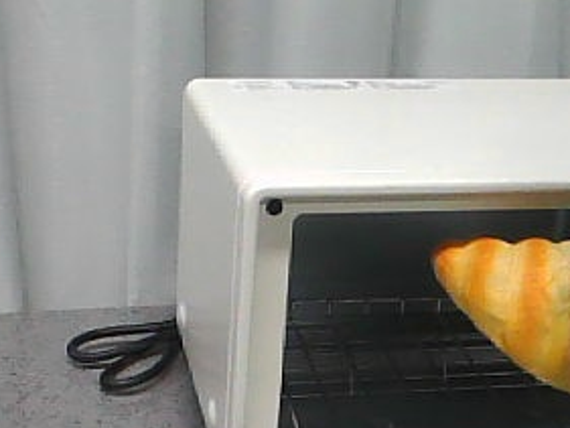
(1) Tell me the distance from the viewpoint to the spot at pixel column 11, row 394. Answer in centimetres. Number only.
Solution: 64.4
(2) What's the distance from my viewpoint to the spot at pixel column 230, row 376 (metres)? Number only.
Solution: 0.493
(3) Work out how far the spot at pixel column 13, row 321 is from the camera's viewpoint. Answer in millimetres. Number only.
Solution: 738
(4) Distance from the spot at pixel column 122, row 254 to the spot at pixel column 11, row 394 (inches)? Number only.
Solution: 6.1
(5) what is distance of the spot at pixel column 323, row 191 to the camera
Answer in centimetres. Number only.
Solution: 45.4
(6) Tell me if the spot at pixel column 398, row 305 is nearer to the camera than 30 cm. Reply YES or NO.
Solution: NO
